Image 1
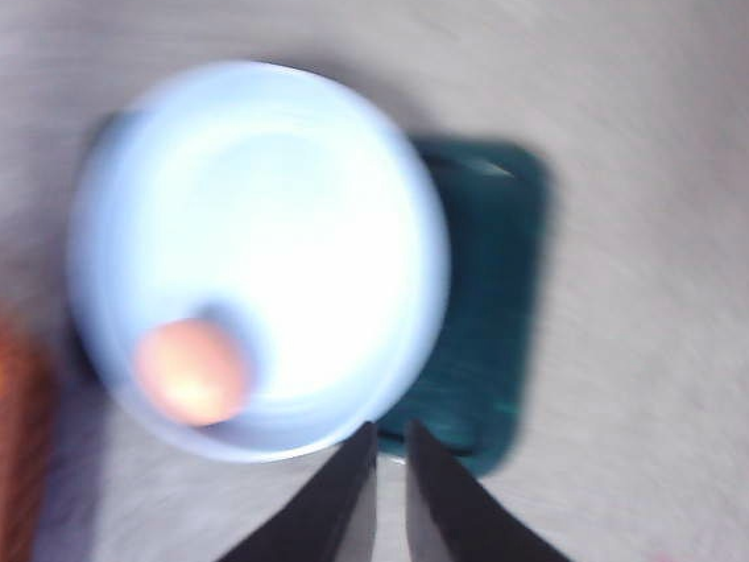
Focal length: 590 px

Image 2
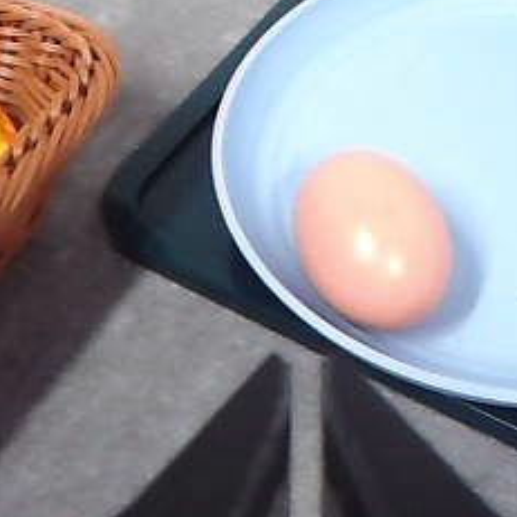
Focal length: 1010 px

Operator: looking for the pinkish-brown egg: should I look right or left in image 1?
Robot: left
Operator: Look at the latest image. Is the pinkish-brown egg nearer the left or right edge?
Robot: right
